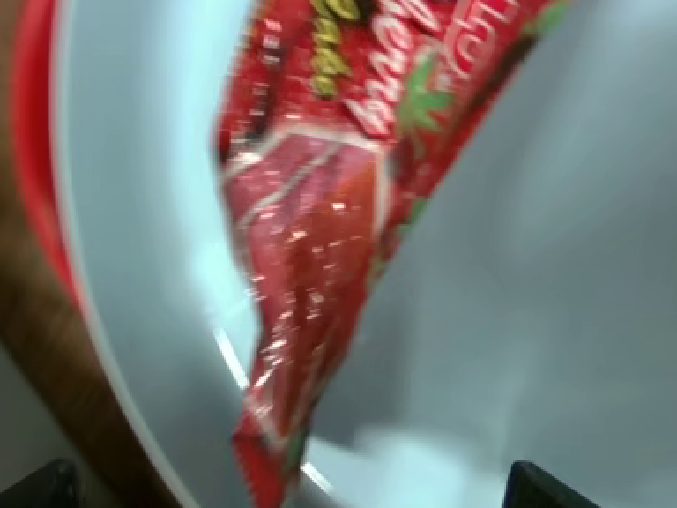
[request] Taking depth into account, what's the distance between the spot at pixel (39,464) and the spot at pixel (233,475)? Round it.
[reply] 8 cm
[request] What's the depth of the spot at pixel (39,464) in this frame? Round it.
[reply] 16 cm
[request] Figure out whether the spot at pixel (630,327) or the spot at pixel (233,475) is nearer the camera.
[reply] the spot at pixel (630,327)
[request] the spot at pixel (522,173) further than 8 cm from cam
[reply] yes
[request] What depth would a depth sensor at the camera report for the spot at pixel (201,48)? Round it.
[reply] 12 cm
[request] Say the depth of the spot at pixel (542,131). Round it.
[reply] 10 cm
